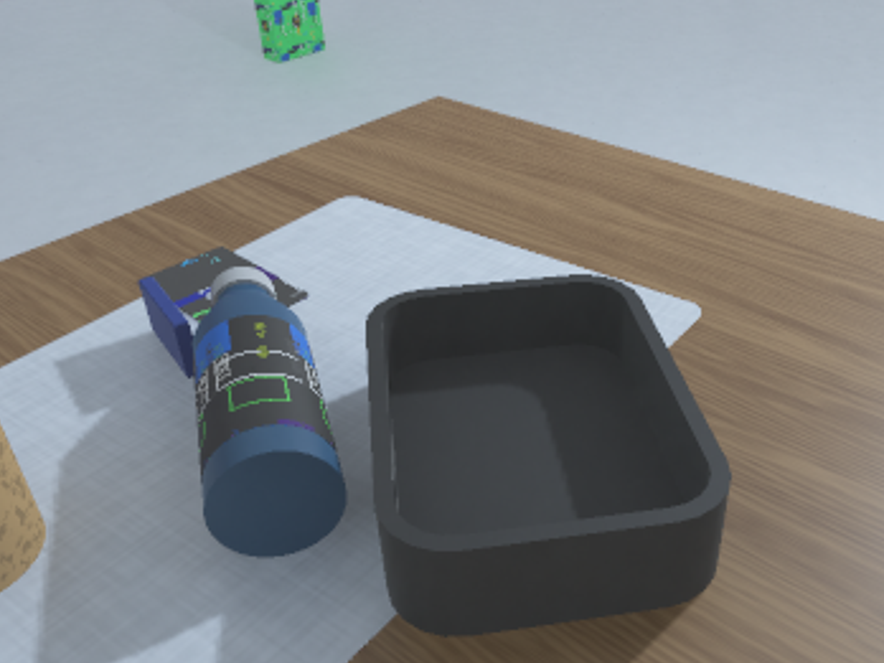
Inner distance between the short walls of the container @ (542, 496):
15 centimeters
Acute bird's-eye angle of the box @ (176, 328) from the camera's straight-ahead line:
29 degrees
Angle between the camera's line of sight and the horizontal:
32 degrees
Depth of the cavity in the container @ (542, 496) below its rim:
3 centimeters
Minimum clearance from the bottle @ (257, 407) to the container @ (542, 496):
1 centimeter
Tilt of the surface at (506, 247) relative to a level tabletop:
1 degree
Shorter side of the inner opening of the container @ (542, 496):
11 centimeters
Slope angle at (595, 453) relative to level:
0 degrees
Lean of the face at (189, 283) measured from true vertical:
90 degrees
